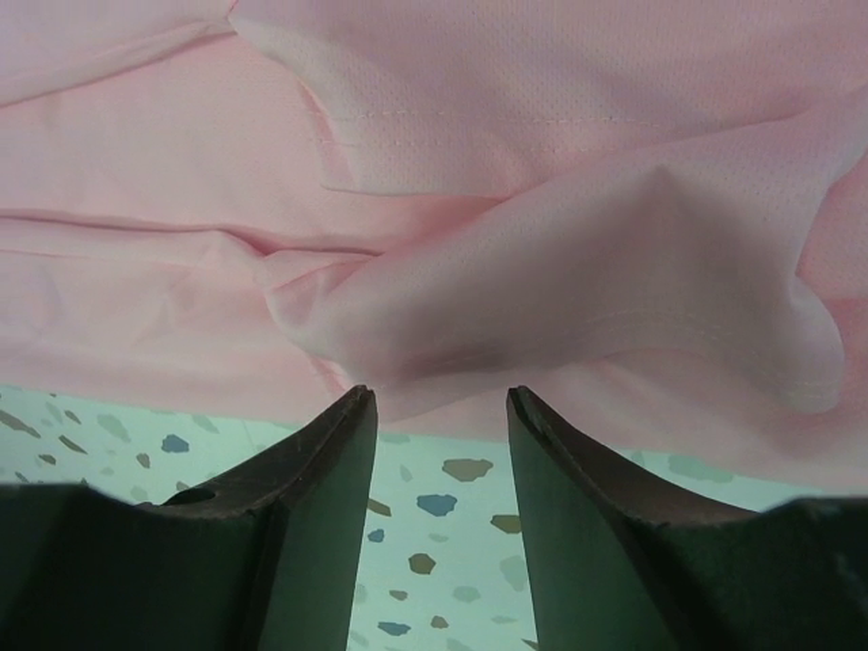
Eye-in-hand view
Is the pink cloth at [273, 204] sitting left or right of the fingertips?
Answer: left
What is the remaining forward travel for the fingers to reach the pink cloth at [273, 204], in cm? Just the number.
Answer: 6.5
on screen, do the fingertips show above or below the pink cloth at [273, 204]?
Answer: below
